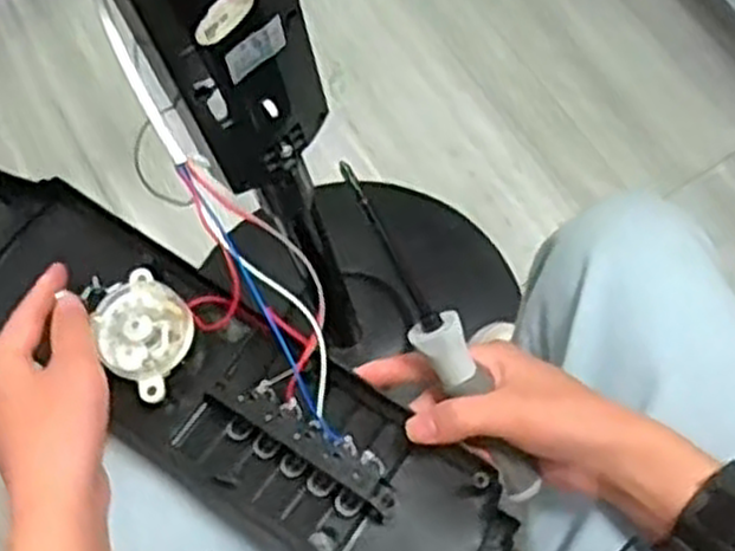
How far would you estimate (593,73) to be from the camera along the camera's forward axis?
3.986 ft

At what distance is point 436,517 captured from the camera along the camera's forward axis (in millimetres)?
468

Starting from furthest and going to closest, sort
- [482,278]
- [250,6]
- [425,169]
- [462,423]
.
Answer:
[425,169] > [482,278] > [250,6] > [462,423]

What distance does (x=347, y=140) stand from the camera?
1217mm

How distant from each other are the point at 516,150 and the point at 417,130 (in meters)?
0.141

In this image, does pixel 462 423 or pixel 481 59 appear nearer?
pixel 462 423

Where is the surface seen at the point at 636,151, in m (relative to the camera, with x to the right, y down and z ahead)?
(0.345, -0.159, 1.177)

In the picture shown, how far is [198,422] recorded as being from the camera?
0.495 m

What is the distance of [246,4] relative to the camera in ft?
1.613

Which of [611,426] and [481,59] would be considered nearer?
[611,426]

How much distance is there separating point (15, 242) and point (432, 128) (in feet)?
2.566

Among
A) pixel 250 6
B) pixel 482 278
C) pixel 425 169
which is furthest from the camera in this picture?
pixel 425 169

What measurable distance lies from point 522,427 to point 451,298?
0.634 metres

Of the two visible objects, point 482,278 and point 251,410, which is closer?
point 251,410

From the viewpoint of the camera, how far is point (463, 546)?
46.0cm

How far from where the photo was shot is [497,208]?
1.197m

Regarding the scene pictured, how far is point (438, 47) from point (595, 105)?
24.7cm

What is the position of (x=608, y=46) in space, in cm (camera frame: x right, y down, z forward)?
(32.2, -30.5, 122.1)

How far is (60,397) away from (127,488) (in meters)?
0.083

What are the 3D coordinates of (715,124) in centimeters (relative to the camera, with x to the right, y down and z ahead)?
(43.7, -18.9, 114.5)

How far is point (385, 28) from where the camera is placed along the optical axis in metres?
1.320

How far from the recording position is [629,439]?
463mm

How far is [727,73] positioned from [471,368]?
87.8 cm
